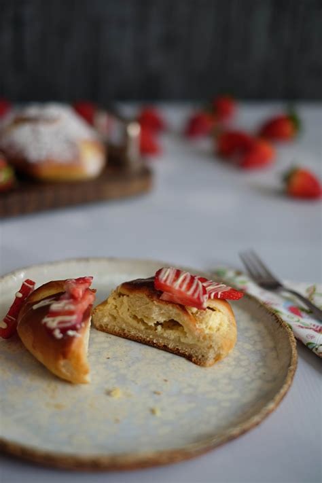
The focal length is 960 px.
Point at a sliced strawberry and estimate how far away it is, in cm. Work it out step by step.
Location: (70, 308)
Opposite edges: (53, 335), (90, 276)
Size in pixels = sqrt((90 - 53)**2 + (335 - 276)**2) = 70 px
Actual size ~ 3.7 cm
Distance = focal length * actual size / size in pixels = 960 * 3.7 / 70 = 50.7 cm
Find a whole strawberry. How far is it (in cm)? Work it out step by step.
Location: (281, 128)
Opposite edges: (259, 133), (299, 122)
Size in pixels = sqrt((299 - 259)**2 + (133 - 122)**2) = 41 px
Actual size ~ 4.6 cm
Distance = focal length * actual size / size in pixels = 960 * 4.6 / 41 = 107.7 cm
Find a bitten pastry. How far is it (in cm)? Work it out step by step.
Location: (172, 315)
Opposite edges: (99, 304), (235, 325)
Size in pixels = sqrt((235 - 99)**2 + (325 - 304)**2) = 138 px
Actual size ~ 7.9 cm
Distance = focal length * actual size / size in pixels = 960 * 7.9 / 138 = 55.0 cm
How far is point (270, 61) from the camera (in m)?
1.34
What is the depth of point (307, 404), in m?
0.52
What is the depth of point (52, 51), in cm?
124.4
